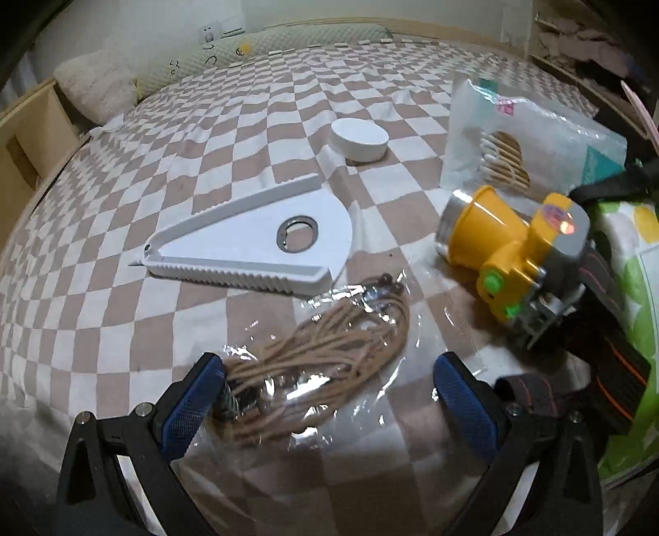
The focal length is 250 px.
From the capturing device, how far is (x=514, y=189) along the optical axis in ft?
0.439

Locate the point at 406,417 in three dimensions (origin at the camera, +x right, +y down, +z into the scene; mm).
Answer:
(35, 59, 96)

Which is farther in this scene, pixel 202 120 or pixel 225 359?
pixel 202 120

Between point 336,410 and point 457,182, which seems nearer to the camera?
point 336,410

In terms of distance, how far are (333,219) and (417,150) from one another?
4.33 inches

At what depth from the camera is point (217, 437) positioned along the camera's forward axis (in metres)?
0.098

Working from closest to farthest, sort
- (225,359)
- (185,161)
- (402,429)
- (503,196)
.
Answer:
(402,429) < (225,359) < (503,196) < (185,161)

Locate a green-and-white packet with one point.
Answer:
[634, 288]

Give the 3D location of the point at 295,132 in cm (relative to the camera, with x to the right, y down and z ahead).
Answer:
(-3.1, -14.8, 21.8)

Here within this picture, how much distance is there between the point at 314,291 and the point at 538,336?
118mm

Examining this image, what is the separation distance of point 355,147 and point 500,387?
7.31 inches

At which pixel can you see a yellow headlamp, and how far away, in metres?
(511, 251), 0.088 metres

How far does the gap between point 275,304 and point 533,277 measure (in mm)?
125

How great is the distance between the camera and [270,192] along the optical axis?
0.561ft

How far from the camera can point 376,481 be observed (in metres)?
0.083

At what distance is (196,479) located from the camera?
0.086 m

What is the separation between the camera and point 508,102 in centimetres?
10.9

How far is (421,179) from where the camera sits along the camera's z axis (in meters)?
0.172

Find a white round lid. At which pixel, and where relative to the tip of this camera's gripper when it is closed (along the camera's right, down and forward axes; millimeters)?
[360, 137], offset (27, -149, 46)

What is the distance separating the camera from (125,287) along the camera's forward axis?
0.152 m
